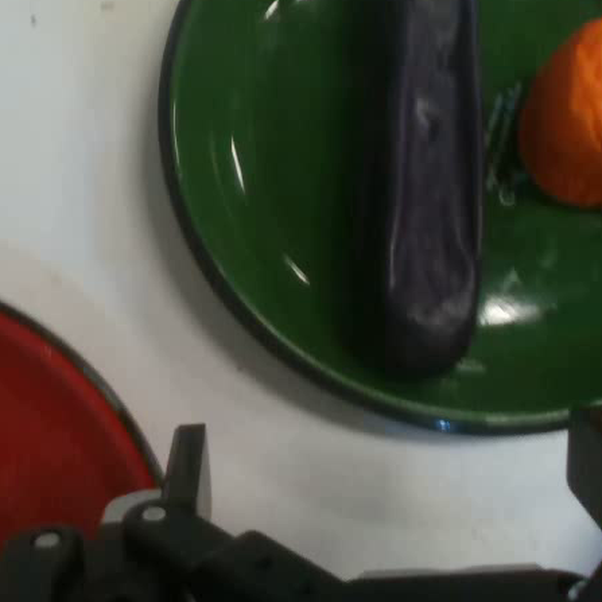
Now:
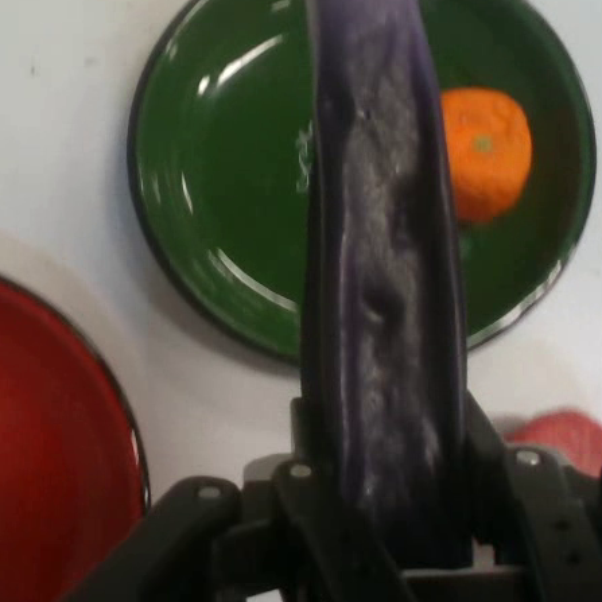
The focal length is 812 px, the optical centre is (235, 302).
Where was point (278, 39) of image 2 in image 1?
out of view
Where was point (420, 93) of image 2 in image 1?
moved
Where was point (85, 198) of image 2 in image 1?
[102, 194]
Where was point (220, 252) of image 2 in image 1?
[286, 260]
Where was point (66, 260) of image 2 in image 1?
[78, 277]
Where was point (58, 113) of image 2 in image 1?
[64, 83]
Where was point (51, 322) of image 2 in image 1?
[56, 363]
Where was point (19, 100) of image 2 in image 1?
[12, 67]
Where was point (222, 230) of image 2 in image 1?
[289, 231]
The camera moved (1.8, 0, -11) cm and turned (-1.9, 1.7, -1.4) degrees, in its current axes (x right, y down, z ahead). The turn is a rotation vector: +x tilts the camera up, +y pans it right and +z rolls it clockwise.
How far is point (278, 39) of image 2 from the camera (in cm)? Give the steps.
Match in image 1: out of view, so can't triangulate
Depth ≈ 42.5 cm
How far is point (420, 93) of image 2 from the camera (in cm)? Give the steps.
Match in image 1: it moved, so can't triangulate
Depth ≈ 16.6 cm
